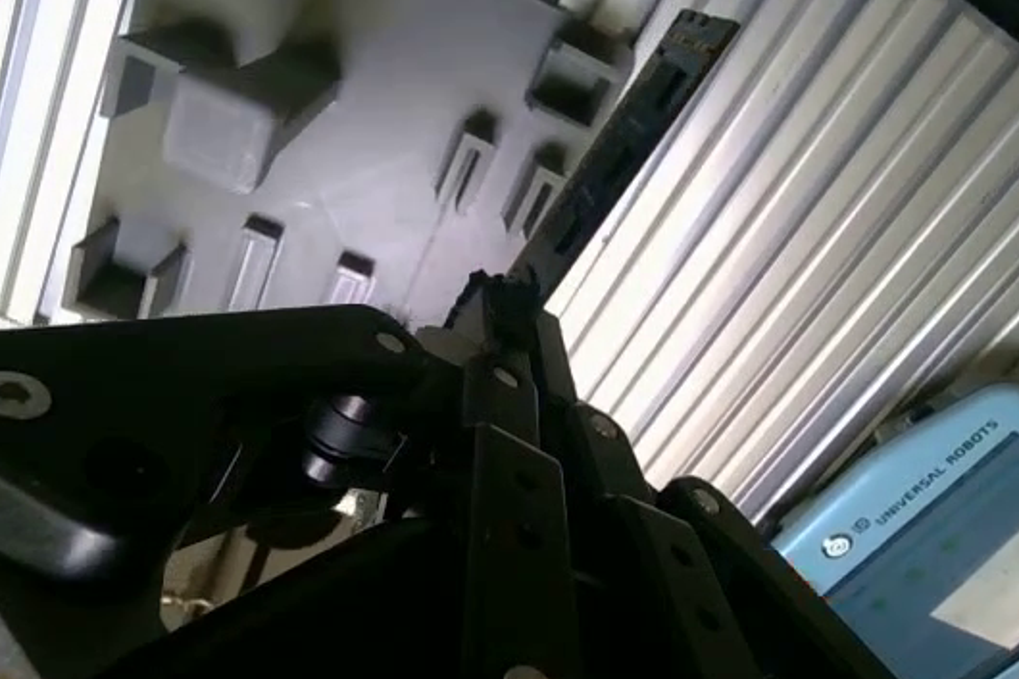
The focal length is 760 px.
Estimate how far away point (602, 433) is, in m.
0.12
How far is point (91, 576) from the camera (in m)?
0.07
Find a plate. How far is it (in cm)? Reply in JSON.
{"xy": [370, 77], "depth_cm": 33.3}
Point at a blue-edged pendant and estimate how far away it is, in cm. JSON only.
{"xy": [948, 558], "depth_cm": 42.8}
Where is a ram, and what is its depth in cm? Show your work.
Position in the image: (629, 124)
Endpoints: (535, 269), (712, 18)
Size in pixels = sqrt((712 - 535)^2 + (269 - 18)^2) = 307 px
Real size: about 5.8 cm
Distance from the camera = focal length * real size / size in pixels = 760 * 5.8 / 307 = 14.4 cm
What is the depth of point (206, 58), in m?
0.32
